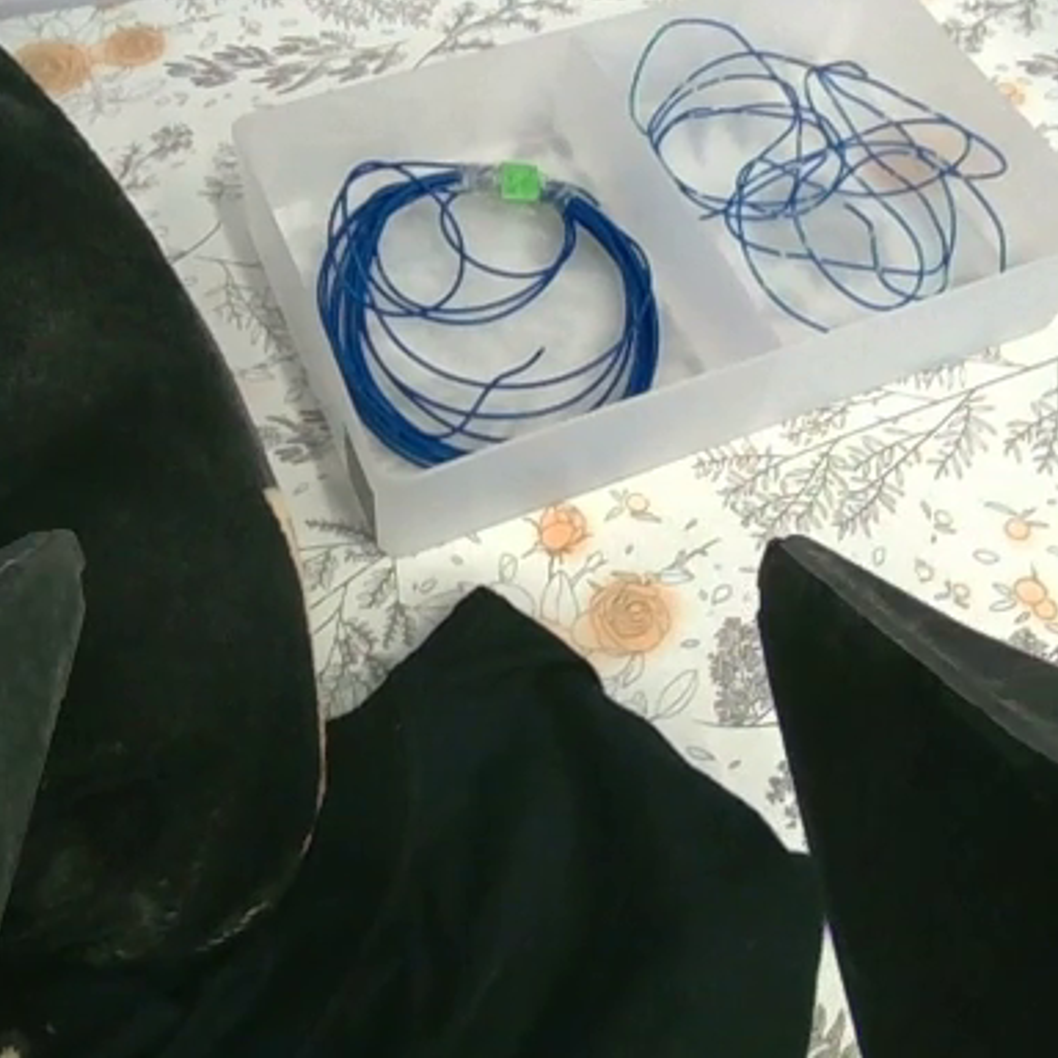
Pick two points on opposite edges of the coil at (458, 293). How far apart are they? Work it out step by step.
True size ≈ 12.5 cm
Opposite edges: (329, 340), (625, 234)
Size in pixels = √((625 − 329)² + (340 − 234)²) = 314 px
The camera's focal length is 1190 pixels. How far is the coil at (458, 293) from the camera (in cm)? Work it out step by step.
Distance = focal length × true size / size in pixels = 1190 × 12.5 / 314 = 47.4 cm
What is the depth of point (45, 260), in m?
0.268
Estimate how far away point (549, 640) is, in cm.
38.2
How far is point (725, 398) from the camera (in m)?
0.409
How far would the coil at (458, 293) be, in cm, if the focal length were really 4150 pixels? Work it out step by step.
Distance = focal length × true size / size in pixels = 4150 × 12.5 / 314 = 165.2 cm
